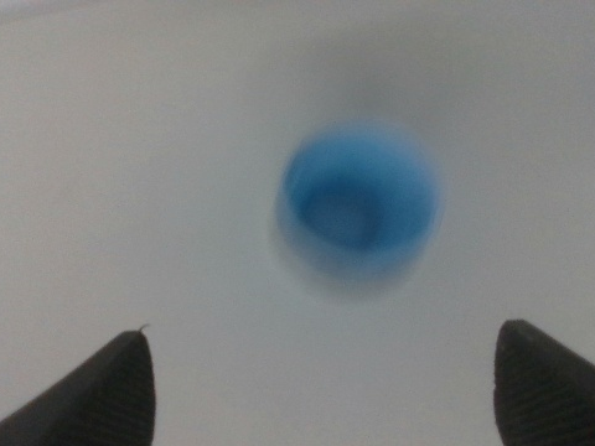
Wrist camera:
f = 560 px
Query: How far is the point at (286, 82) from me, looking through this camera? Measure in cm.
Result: roughly 34.0 centimetres
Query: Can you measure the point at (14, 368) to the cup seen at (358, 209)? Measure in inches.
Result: roughly 8.2 inches
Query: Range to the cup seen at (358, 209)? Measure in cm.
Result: roughly 32.5 centimetres
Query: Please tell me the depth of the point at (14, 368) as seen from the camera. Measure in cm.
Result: roughly 31.0 centimetres
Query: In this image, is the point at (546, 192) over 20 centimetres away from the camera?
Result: yes
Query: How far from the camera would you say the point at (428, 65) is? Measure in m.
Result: roughly 0.344 metres
